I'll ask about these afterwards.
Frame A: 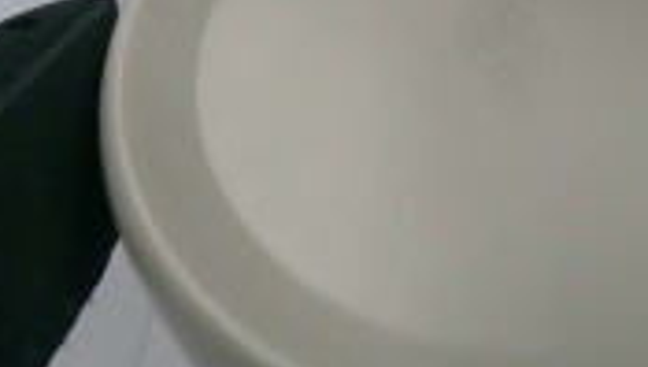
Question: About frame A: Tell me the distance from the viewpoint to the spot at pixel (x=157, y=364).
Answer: 23.6 centimetres

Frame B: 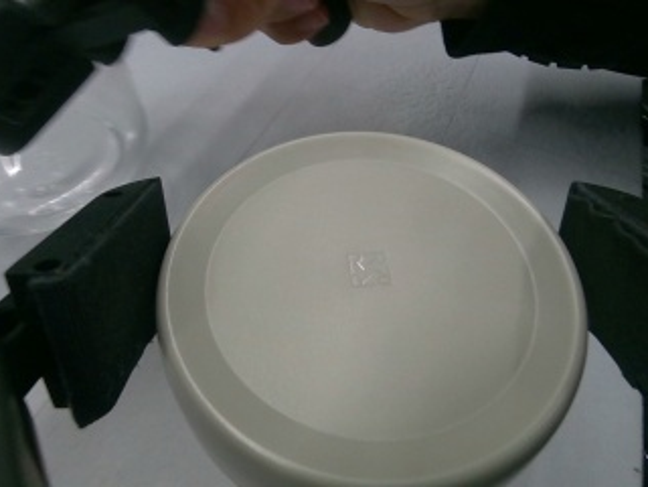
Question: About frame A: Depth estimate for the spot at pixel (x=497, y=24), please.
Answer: 8.2 centimetres

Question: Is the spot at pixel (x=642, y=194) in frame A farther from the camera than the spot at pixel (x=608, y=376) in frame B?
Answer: No

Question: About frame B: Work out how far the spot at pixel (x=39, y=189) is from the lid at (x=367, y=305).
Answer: 20.4 centimetres

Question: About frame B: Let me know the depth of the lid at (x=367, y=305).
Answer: 7.5 centimetres

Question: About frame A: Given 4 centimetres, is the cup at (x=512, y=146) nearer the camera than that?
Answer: No

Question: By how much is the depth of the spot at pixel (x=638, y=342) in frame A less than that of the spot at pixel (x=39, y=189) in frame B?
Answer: 14.4 centimetres

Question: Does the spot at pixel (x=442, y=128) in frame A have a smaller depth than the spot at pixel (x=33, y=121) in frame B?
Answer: Yes

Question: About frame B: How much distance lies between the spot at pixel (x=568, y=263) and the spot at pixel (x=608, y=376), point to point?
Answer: 12.6 centimetres

